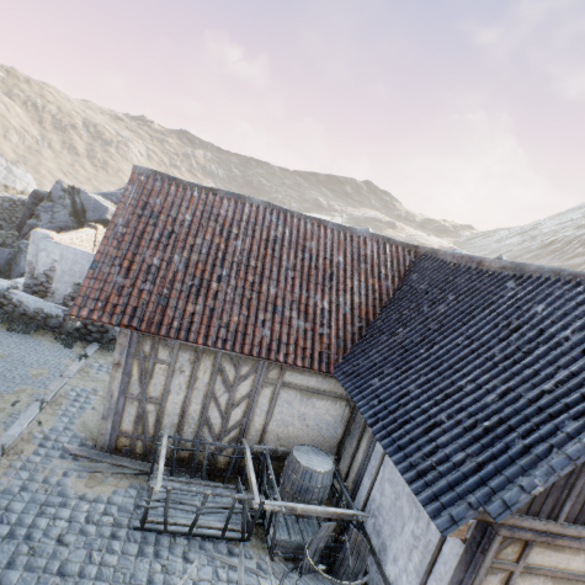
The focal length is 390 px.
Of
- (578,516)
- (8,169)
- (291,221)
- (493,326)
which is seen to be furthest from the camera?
(8,169)

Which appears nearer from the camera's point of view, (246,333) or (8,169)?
(246,333)

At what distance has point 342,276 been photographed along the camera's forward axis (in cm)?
992

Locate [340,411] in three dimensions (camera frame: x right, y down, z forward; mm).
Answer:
(1031, 2643, 8686)

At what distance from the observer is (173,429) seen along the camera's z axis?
318 inches

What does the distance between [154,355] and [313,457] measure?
390 cm

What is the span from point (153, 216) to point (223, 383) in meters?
4.16

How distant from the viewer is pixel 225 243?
927 cm

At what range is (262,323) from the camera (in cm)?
840

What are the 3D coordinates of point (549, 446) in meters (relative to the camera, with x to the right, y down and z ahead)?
(2.70, 1.64, 4.35)

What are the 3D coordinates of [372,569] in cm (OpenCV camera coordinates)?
(136, 478, 672)

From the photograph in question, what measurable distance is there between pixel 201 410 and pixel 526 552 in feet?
19.0

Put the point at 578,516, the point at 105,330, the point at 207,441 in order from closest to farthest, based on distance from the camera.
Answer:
the point at 578,516, the point at 207,441, the point at 105,330

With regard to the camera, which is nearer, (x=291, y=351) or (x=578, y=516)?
(x=578, y=516)

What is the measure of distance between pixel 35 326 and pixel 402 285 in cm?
1183

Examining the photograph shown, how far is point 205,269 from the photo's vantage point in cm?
864

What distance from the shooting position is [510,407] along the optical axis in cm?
514

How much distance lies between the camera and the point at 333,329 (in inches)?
349

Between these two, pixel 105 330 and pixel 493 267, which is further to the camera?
pixel 105 330

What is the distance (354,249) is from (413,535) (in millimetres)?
6579

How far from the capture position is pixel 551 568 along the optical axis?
195 inches

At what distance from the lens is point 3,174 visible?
2847cm

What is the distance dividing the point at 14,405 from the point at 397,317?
8989mm
